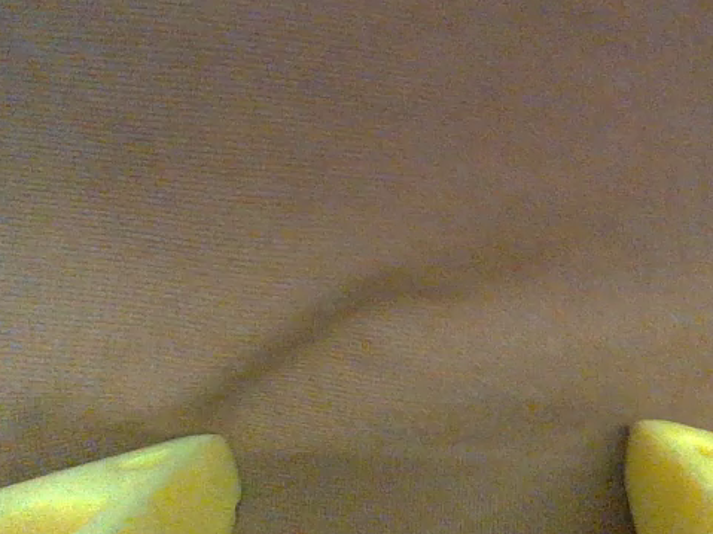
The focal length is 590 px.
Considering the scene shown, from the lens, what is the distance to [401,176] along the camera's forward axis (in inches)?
4.02

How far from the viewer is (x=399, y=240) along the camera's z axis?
0.102 meters

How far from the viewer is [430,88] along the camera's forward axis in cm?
10.1

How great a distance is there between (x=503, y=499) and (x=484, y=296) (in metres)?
0.034

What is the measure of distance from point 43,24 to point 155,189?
34 millimetres

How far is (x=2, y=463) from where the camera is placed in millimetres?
100

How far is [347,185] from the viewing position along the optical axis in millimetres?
103

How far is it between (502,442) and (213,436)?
0.155ft

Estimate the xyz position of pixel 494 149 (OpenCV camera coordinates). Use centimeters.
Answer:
(2.4, -2.1, 10.1)

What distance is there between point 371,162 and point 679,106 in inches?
2.23

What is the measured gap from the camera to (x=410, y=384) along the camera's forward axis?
0.333ft

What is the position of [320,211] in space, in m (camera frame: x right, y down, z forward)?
(-0.006, -0.010, 0.103)

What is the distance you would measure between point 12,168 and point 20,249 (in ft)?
0.046

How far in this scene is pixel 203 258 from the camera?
0.105m

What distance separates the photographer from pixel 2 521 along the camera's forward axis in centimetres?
7.2

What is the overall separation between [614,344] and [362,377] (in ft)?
0.145

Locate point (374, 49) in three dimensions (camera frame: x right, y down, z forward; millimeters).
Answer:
(3, -38, 102)

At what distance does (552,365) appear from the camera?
9.9 centimetres
